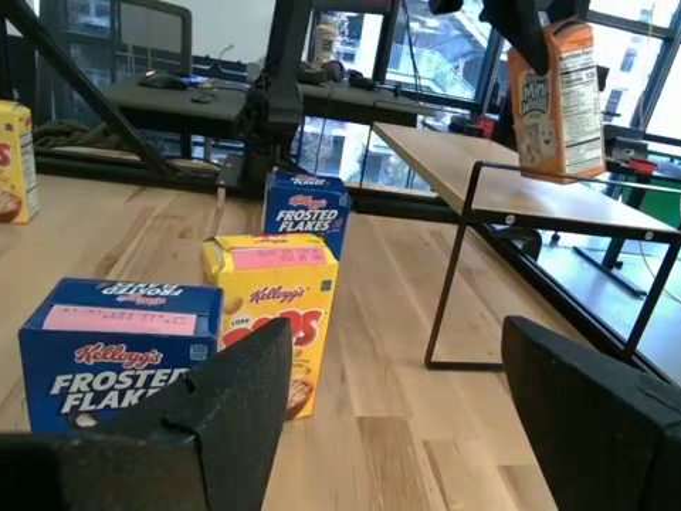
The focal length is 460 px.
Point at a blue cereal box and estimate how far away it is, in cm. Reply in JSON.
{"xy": [115, 334], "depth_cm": 17.8}
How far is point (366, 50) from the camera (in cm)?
151.0
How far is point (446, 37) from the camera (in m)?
3.404
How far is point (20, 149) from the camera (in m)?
0.481
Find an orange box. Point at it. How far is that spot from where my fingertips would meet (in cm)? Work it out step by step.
Where the fingertips would meet: pixel (403, 335), depth ≈ 10.9 cm
Orange box: pixel (556, 97), depth ≈ 38.7 cm
Ahead = object depth − fingertip depth = 38.7 − 10.9 = 27.8 cm
Right of the fingertips ≈ 15.6 cm
Down from the fingertips ≈ -15.3 cm
Total distance = √(ahead² + right² + down²) = √(27.8² + 15.6² + (-15.3)²) = 35.4 cm
